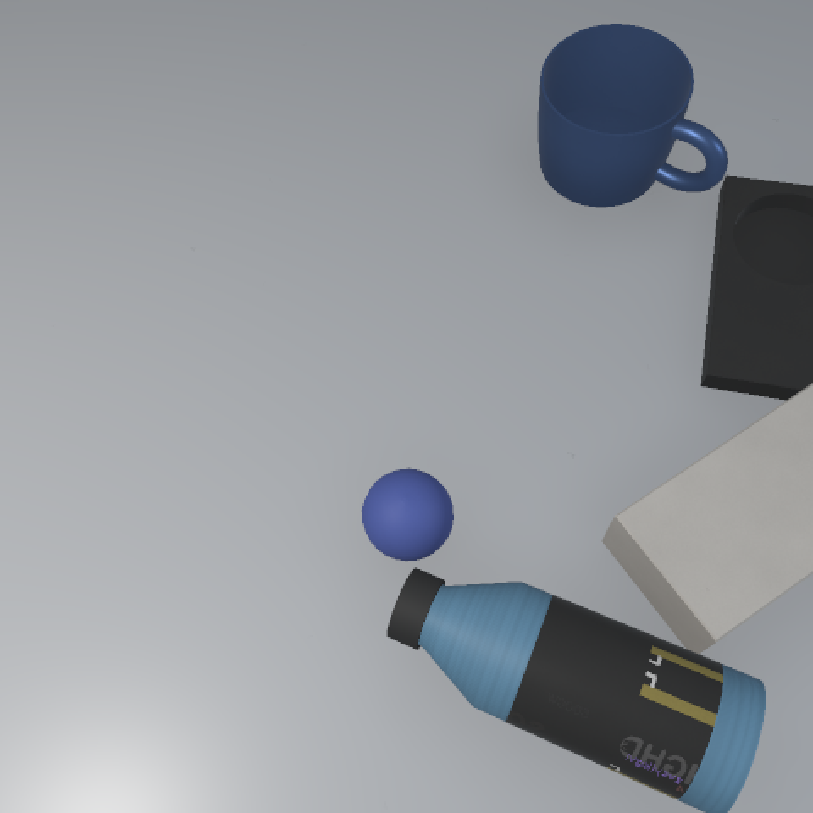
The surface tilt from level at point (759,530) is 0 deg.
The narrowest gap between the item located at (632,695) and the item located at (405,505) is 0.6 centimeters.
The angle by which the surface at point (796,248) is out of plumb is 90 deg.
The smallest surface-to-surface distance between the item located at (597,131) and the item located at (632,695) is 21.0 centimeters.
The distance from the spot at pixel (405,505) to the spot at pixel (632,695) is 11.2 centimeters.
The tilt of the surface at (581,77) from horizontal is 86 deg.
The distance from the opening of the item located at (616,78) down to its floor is 5.1 centimeters.
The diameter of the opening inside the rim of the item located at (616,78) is 7.0 centimeters.
